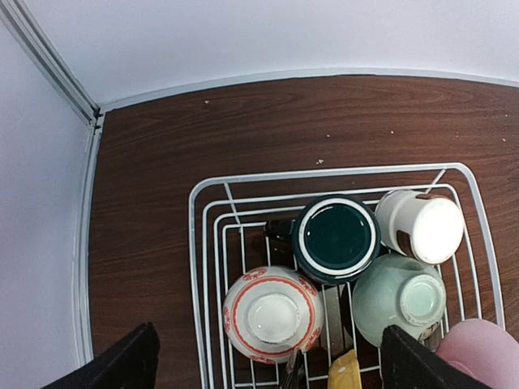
Operator: Would moving the dark green cup @ (334,235) rightward in the camera view bring it horizontally closer to the beige cup @ (422,224)?
Robot: yes
Operator: If you walked around to the far side and faced the camera, would the dark green cup @ (334,235) be on your left or right relative to the beige cup @ (422,224)?
Robot: right
